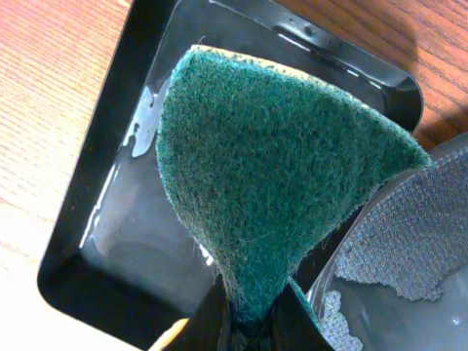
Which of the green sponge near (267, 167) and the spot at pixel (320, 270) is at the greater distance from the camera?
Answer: The spot at pixel (320, 270)
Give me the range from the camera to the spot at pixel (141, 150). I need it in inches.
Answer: About 10 inches
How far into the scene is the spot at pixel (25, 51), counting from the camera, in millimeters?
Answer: About 250 millimeters
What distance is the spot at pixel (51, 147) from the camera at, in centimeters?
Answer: About 27 centimeters
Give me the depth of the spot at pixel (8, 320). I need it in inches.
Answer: About 13 inches
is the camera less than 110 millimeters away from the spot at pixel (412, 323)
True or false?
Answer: False
